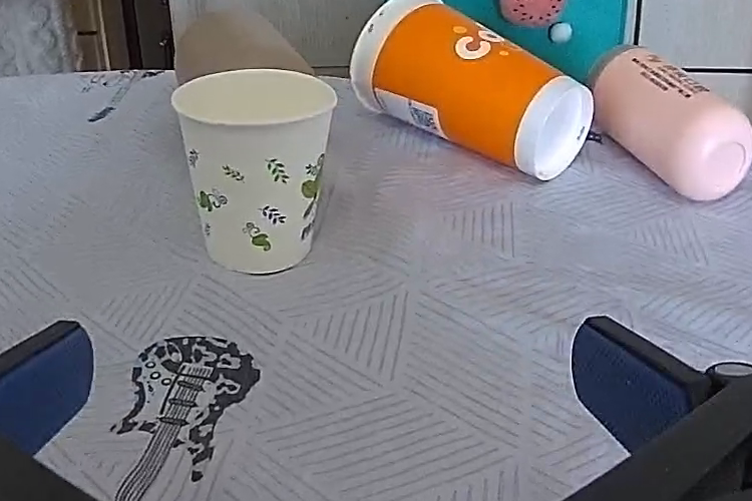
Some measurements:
Depth comparison between the pink bottle at x=674, y=125 and the patterned table cloth at x=390, y=384: which is farther? -> the pink bottle
What gripper opening do I need for the beige cup at x=257, y=130? -> 5.8 cm
What's farther from the viewpoint: the orange cup at x=429, y=67 or the beige cup at x=257, y=130? -> the orange cup
The length of the beige cup at x=257, y=130 is what? -> 9.8 cm
Wider than 10 cm? I mean the orange cup at x=429, y=67. Answer yes or no. -> no
Okay, and how long is the orange cup at x=429, y=67? -> 15.0 cm
